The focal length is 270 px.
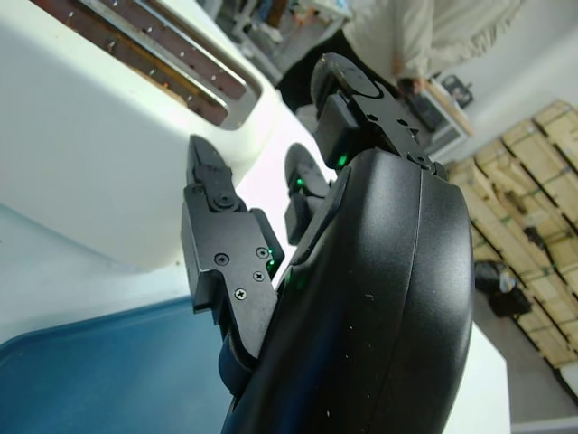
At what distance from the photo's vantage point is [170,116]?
0.133m

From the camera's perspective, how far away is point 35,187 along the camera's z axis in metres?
0.171

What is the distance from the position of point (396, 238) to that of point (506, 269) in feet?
11.627

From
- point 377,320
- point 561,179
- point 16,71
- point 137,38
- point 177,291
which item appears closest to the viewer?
point 377,320

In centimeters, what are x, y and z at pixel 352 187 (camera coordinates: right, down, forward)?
(1.8, -0.6, 6.9)

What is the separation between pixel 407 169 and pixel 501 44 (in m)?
4.180

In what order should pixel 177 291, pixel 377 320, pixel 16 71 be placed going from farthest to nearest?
pixel 177 291
pixel 16 71
pixel 377 320

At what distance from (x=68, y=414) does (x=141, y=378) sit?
0.045 meters

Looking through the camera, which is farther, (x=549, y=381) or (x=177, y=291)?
(x=549, y=381)

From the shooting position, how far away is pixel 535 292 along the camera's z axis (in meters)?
2.667

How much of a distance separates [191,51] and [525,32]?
4152mm

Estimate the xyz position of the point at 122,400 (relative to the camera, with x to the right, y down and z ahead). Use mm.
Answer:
(-108, 127, 182)

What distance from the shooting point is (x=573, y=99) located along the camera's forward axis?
2.607 m

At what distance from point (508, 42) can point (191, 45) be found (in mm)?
4119

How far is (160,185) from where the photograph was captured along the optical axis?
0.524 ft

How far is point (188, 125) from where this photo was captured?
0.136 meters

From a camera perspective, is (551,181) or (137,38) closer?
(137,38)

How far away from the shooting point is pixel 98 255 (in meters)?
0.223

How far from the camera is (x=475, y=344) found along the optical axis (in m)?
0.531

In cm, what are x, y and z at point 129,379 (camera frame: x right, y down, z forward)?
(-10.7, 11.7, 19.0)

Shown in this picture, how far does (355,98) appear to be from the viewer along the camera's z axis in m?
0.100

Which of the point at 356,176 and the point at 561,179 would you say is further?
the point at 561,179

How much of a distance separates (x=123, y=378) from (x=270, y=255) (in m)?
0.184
